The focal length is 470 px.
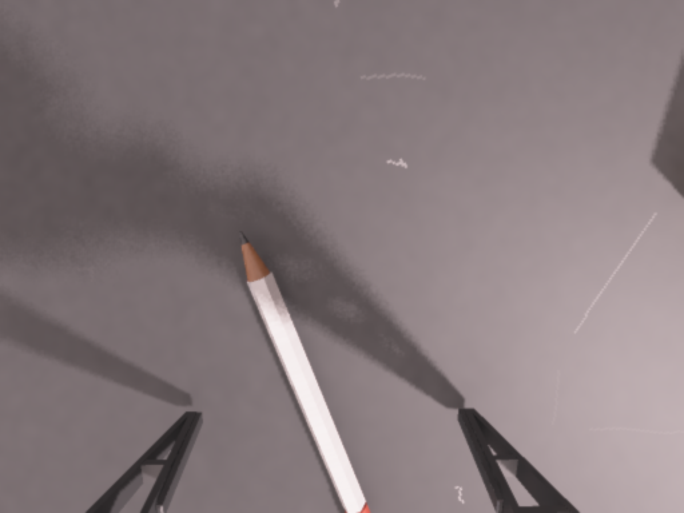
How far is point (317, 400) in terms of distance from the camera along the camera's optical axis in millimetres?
142

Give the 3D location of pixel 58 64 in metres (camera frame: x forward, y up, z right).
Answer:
(0.119, 0.049, -0.073)

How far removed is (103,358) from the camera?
144mm

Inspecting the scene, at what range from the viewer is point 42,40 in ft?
0.386

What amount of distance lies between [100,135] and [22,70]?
0.079ft

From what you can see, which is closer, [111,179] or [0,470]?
[111,179]

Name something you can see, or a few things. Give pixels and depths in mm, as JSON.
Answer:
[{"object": "pencil", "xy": [302, 378], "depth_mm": 138}]

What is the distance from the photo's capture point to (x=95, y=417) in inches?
5.92

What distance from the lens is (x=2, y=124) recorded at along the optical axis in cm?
12.4

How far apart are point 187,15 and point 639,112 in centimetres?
11.9

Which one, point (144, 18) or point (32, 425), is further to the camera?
point (32, 425)

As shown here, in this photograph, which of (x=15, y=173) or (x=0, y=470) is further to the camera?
(x=0, y=470)

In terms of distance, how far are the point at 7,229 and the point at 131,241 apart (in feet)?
0.114

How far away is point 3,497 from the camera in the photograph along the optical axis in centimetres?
16.0

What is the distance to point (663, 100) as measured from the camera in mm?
123

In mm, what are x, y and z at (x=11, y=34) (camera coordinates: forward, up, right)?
(117, 56, -83)

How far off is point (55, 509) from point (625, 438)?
7.67 inches

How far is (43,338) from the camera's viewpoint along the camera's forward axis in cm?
14.2
